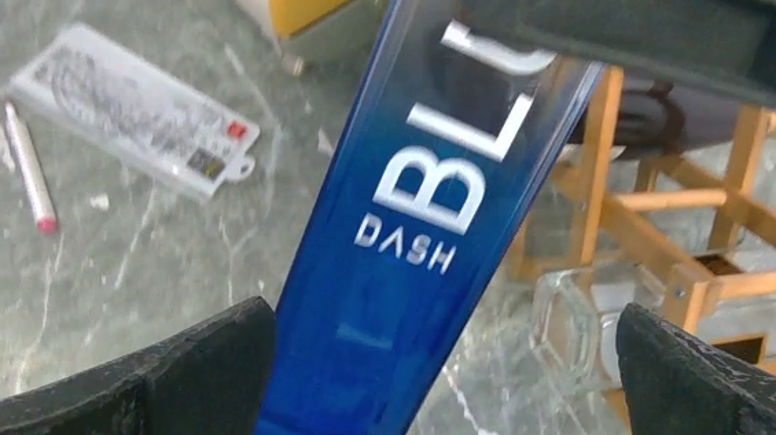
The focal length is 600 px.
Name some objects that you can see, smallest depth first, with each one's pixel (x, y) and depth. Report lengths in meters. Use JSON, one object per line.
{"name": "clear glass jar", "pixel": [577, 312], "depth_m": 0.351}
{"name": "white marker", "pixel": [24, 151], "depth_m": 0.436}

